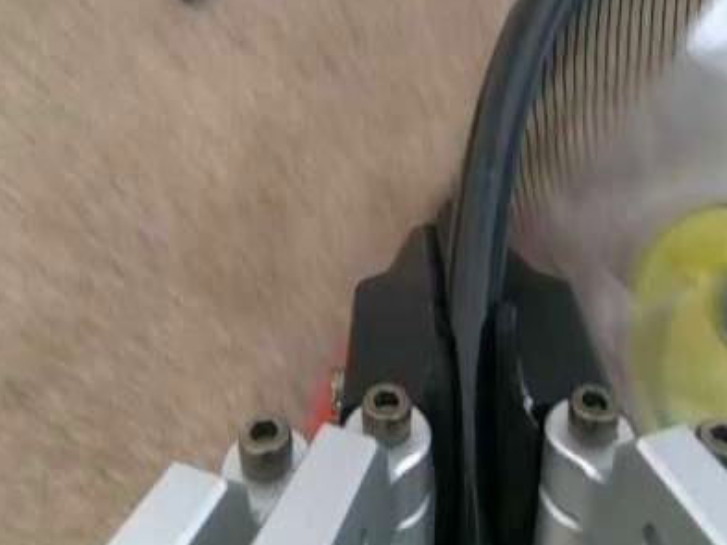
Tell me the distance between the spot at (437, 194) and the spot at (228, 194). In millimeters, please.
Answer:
Best guess: 142mm.
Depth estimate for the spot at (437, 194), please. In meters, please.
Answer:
Its depth is about 0.415m.
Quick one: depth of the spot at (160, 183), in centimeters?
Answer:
The camera is 35.3cm from the spot at (160, 183).
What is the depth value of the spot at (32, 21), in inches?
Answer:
Estimated at 13.2in.
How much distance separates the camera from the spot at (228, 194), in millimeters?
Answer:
Looks like 367mm.
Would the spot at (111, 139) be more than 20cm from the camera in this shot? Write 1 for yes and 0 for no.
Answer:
1
